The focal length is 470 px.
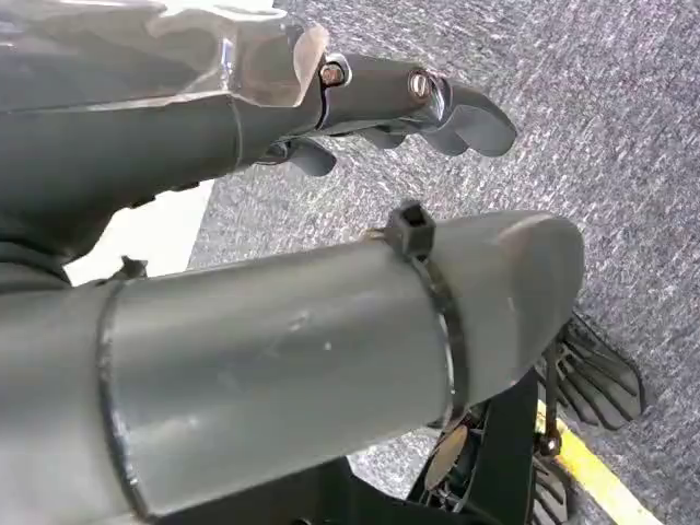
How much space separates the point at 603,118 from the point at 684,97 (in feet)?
0.297

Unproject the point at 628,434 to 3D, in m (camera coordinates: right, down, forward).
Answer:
(0.350, 0.217, 0.554)

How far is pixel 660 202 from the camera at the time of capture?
1.713 ft

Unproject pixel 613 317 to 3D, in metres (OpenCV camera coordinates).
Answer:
(0.333, 0.070, 0.564)

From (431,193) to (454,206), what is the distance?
0.168 ft

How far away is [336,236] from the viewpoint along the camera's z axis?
3.146 ft

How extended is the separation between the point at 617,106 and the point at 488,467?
0.471 metres

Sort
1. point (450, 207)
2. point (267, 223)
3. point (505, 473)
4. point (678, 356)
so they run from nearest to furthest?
point (505, 473) → point (678, 356) → point (450, 207) → point (267, 223)

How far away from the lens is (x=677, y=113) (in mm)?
507

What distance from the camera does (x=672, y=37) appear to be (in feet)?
1.670

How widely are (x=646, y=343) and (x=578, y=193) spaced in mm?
209

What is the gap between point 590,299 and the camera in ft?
1.922

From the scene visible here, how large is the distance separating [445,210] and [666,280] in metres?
0.339

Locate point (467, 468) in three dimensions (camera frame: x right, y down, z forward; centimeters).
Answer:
(8.7, 15.3, 33.8)

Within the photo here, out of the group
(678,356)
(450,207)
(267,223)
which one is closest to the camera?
(678,356)

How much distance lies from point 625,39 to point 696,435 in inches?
18.90

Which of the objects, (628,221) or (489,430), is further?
(628,221)

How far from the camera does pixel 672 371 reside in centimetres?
51.6

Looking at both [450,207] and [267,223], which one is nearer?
[450,207]

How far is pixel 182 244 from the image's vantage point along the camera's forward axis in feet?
4.388

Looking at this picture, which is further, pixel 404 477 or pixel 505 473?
pixel 404 477

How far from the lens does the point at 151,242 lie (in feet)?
4.159

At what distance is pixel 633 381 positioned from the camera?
53.3 cm
